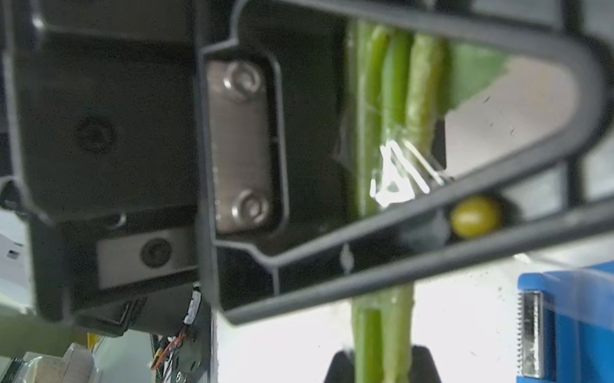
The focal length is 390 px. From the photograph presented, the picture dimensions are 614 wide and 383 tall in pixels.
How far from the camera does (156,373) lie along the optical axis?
0.525m

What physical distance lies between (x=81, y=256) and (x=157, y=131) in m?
0.030

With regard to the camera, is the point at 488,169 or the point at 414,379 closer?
the point at 488,169

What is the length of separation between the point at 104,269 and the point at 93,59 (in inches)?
1.63

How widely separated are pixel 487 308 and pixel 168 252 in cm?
14.6

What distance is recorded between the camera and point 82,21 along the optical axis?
0.068 metres

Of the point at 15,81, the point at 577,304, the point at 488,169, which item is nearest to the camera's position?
the point at 488,169

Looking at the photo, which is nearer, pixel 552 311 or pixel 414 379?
pixel 414 379

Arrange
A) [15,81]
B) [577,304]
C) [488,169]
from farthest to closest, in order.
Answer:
[577,304] > [15,81] > [488,169]

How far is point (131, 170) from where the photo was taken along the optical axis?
7.9 cm

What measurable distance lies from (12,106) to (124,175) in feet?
0.069

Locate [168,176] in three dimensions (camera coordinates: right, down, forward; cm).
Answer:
(-2.7, -0.3, 8.1)

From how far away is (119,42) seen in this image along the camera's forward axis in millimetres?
71

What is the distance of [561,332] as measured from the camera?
0.387 ft

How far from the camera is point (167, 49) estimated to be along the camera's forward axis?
0.244ft

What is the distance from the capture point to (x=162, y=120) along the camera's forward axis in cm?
7.9

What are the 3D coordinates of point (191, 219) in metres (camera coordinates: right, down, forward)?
(-0.025, 0.005, 0.091)

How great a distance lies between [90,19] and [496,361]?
18.0 cm

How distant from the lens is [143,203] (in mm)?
81

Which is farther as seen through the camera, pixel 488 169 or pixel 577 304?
pixel 577 304

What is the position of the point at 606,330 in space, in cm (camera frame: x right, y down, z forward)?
(8.6, 3.7, 10.9)

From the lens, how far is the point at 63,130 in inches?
2.93
